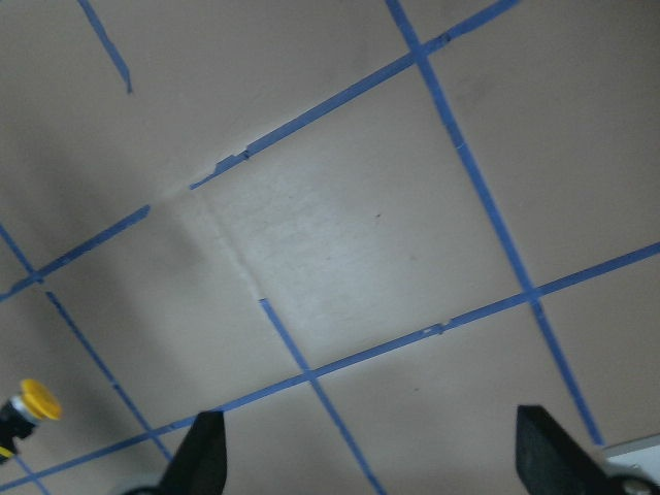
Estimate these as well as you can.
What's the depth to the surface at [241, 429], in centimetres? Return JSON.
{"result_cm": 58.3}
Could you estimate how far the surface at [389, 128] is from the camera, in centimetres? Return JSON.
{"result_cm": 42.4}
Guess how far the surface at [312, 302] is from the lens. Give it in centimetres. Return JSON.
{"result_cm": 50.2}
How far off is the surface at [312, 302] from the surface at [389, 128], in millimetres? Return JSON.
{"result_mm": 194}
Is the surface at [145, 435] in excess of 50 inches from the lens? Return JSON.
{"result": false}
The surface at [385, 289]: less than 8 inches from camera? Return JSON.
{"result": false}
